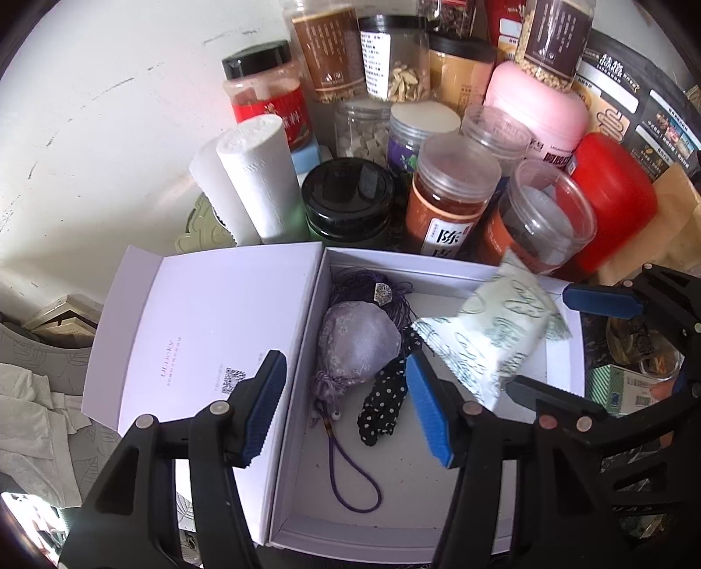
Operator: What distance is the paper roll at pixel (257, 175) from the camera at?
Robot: 188mm
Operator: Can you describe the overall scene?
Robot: An open pale box sits on a surface with a few small items in it, including a purple pouch, dark cords and a dotted cloth. Many jars and containers are crowded together behind it, along with white rolls. Black gripper parts with blue pads reach in from the bottom and right of the view.
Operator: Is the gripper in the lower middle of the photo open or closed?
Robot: The gripper is open, with a wide gap between its blue pads.
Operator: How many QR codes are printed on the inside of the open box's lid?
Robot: One
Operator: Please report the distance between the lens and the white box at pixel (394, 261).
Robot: 230mm
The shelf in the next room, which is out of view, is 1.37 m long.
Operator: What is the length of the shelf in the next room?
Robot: 1.37 m
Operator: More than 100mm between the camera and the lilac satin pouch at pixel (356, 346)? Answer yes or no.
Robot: yes
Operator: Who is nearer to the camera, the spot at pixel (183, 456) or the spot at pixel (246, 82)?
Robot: the spot at pixel (183, 456)
